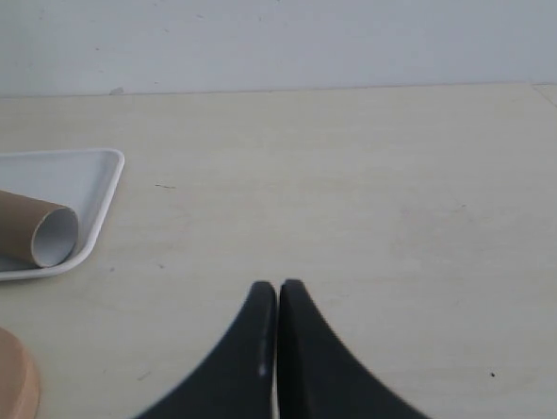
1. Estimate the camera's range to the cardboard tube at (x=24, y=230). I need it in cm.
36.0 cm
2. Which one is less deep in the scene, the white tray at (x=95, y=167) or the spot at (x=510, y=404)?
the spot at (x=510, y=404)
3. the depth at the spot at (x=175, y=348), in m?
0.320 m
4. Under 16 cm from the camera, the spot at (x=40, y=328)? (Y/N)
N
